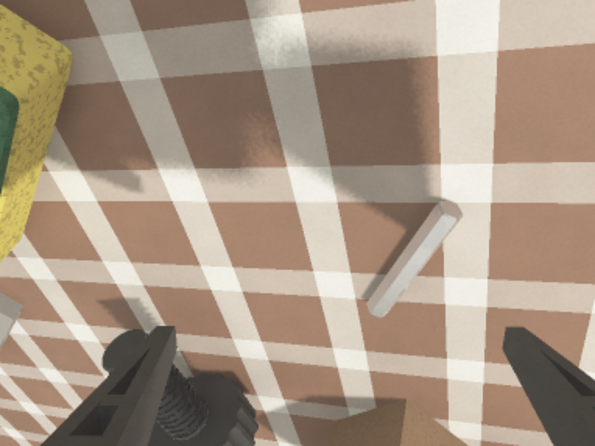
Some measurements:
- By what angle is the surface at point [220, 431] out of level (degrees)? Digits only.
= 90
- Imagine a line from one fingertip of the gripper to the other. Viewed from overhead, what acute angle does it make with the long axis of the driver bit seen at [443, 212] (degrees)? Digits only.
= 72
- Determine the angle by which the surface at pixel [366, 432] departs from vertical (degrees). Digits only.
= 0
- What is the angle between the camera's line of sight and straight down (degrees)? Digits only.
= 45
